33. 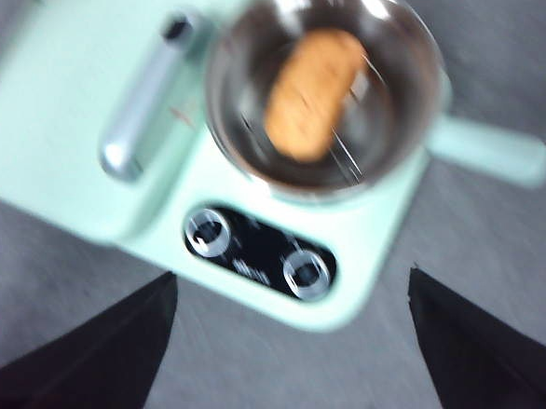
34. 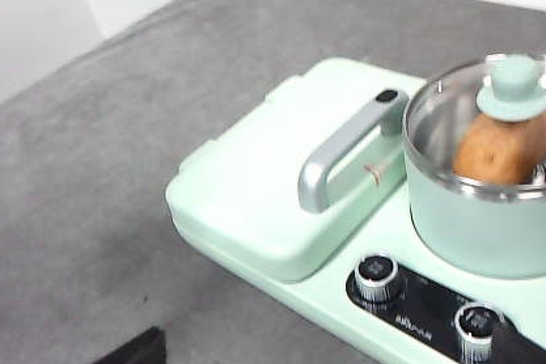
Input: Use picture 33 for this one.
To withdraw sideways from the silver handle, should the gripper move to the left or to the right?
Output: right
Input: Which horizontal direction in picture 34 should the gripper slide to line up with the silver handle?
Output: right
